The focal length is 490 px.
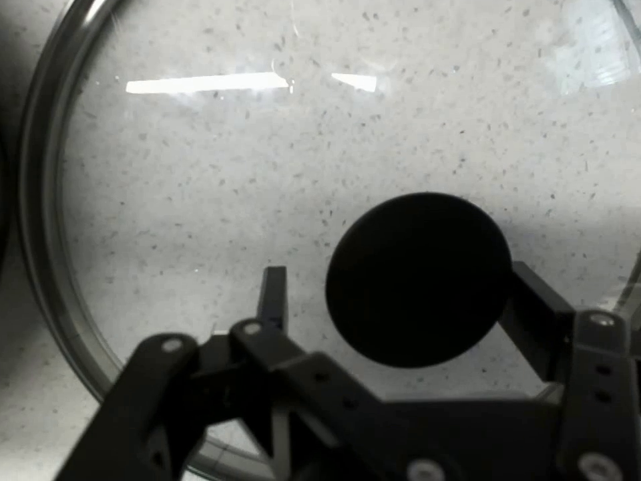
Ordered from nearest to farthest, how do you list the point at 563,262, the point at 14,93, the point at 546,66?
1. the point at 14,93
2. the point at 546,66
3. the point at 563,262

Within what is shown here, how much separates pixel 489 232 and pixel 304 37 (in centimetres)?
10.1

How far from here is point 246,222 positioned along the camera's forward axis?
205 millimetres

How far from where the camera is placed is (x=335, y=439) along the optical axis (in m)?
0.079

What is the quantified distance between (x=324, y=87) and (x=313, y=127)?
0.016 metres

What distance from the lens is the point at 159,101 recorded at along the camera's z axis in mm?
185

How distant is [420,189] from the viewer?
0.690 feet

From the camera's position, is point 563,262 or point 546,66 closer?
point 546,66

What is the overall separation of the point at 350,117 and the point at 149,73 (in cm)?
7.9

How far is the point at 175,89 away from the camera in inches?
7.28

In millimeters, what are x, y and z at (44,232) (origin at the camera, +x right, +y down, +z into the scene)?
(-108, -3, 187)

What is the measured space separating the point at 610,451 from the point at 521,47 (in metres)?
0.169

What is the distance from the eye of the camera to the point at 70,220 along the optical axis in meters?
0.195

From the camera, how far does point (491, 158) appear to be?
21.0 centimetres

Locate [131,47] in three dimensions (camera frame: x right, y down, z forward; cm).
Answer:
(-7.0, -7.2, 17.8)

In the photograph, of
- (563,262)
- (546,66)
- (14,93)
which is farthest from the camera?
(563,262)

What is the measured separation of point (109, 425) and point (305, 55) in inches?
5.87

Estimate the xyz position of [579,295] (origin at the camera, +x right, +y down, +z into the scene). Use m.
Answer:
(0.123, 0.026, 0.237)

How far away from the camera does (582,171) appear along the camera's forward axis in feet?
0.712

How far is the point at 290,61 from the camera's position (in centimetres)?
18.7

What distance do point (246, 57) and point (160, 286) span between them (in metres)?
0.102

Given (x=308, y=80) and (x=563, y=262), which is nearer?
(x=308, y=80)
